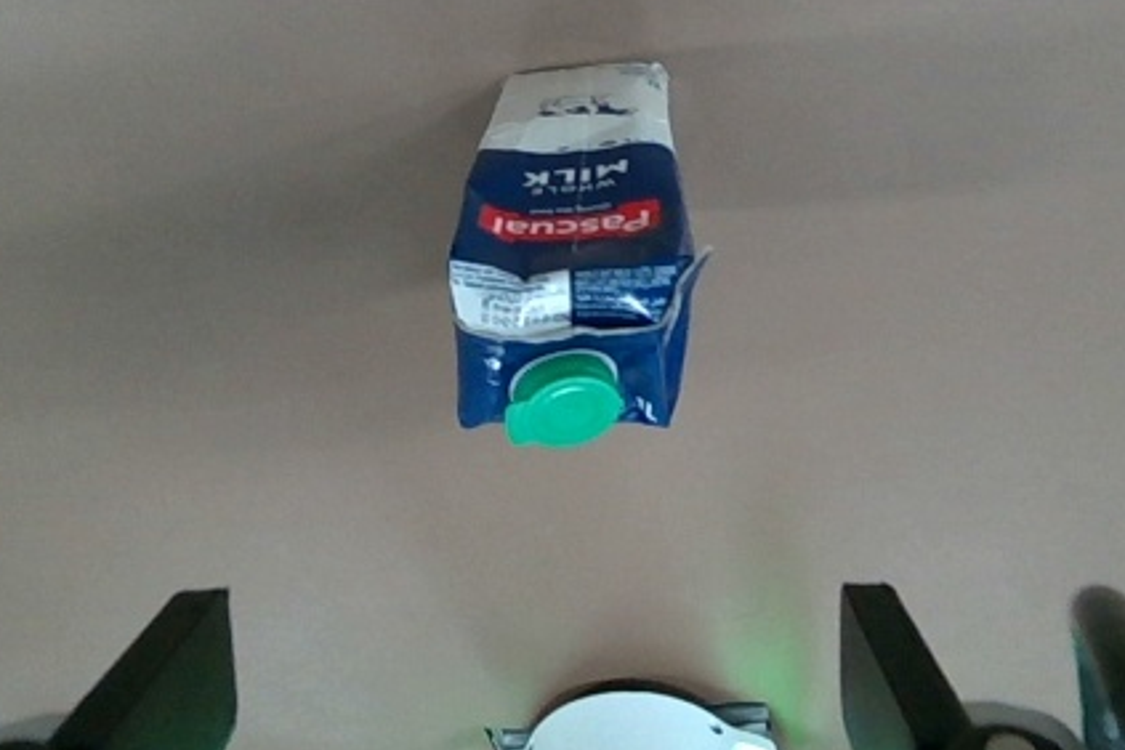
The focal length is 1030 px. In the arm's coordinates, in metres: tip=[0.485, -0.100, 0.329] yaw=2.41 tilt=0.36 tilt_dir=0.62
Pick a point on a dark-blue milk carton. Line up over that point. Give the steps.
Dark-blue milk carton: pixel (573, 251)
Spot straight below the gripper: (629, 27)
Offset right in the picture ≈ -0.009 m
Offset up in the picture ≈ -0.016 m
Picture right, in the arm's axes = (cos(yaw), sin(yaw)) = (cos(2.41), sin(2.41)) = (-0.744, 0.668)
Picture up, in the arm's axes = (-sin(yaw), cos(yaw)) = (-0.668, -0.744)
Move = offset right × picture right + offset up × picture up = -0.009 × (-0.744, 0.668) + (-0.016) × (-0.668, -0.744) = (0.017, 0.006) m
Target = tip + move = (0.485, -0.100) + (0.017, 0.006) = (0.502, -0.094) m
Length of the move = √(0.017² + 0.006²) = 0.018 m
Lined up before the move (within 0.02 m)? 0.018 < 0.02, so yes
